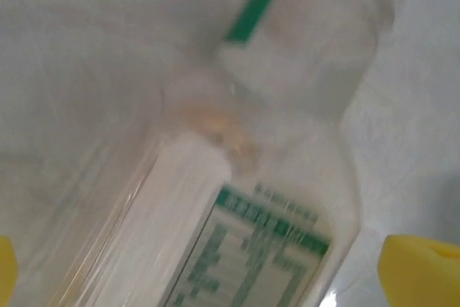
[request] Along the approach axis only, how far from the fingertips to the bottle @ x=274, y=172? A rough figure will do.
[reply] 2 in
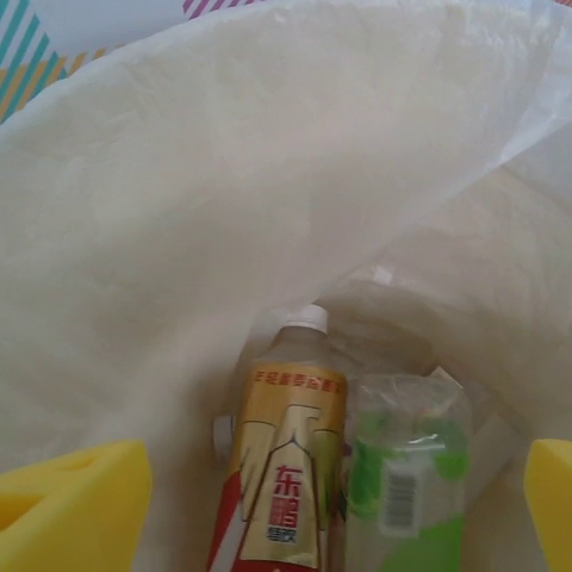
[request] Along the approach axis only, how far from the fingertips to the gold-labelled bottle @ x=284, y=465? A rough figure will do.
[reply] 5 in
